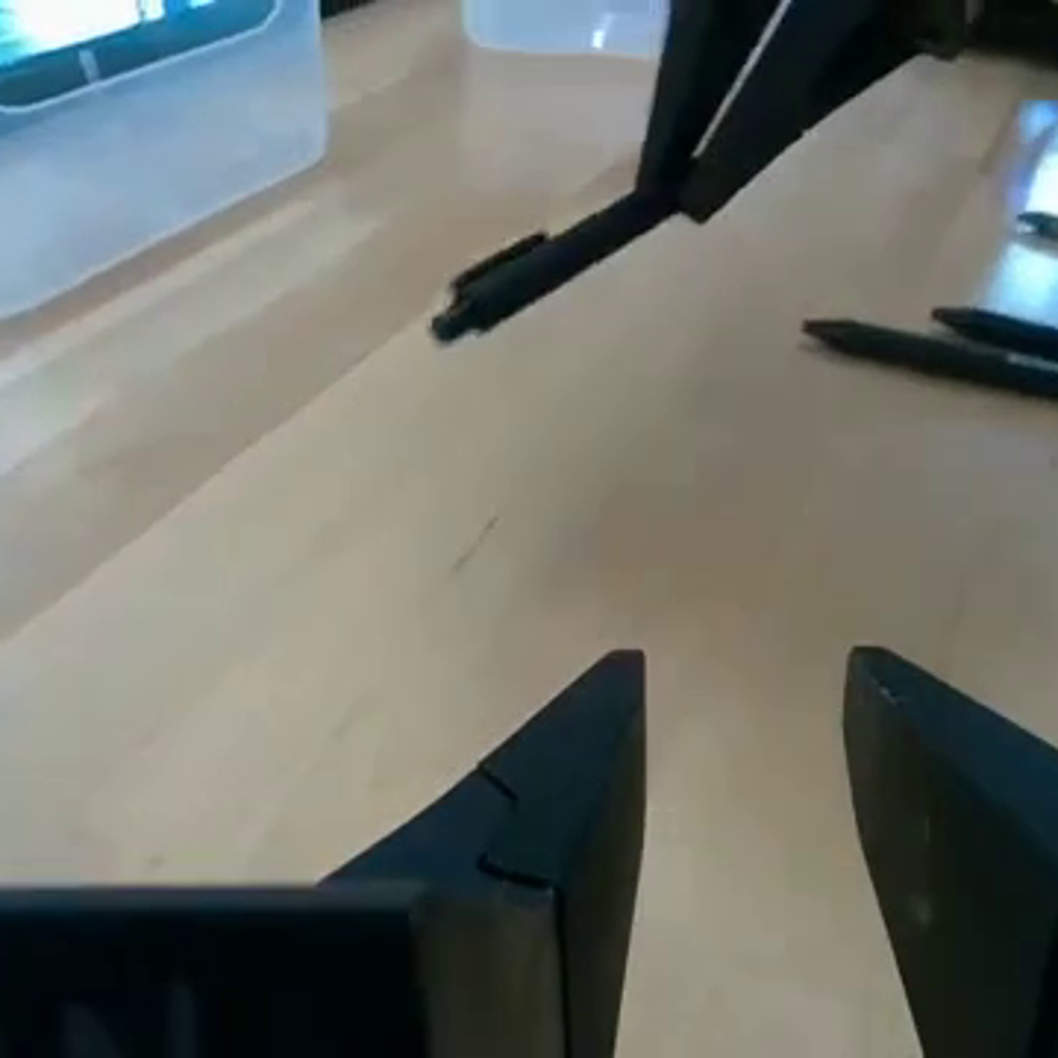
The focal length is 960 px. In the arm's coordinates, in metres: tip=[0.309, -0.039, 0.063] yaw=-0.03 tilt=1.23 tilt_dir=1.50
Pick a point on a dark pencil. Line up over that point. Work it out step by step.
Dark pencil: pixel (1000, 368)
Going straight down, the gripper lands at: (664, 1003)
Error right in the picture ≈ 0.110 m
Error up in the picture ≈ 0.199 m
Picture right, in the arm's axes = (cos(yaw), sin(yaw)) = (cos(-0.03), sin(-0.03)) = (1.000, -0.030)
Picture up, in the arm's axes = (-sin(yaw), cos(yaw)) = (0.030, 1.000)
Move = error right × picture right + error up × picture up = 0.110 × (1.000, -0.030) + 0.199 × (0.030, 1.000) = (0.116, 0.196) m
New position = tip + move = (0.309, -0.039) + (0.116, 0.196) = (0.425, 0.157) m
Distance to move = √(0.116² + 0.196²) = 0.228 m
Lined up already (within 0.02 m)? 0.228 ≥ 0.02, so no
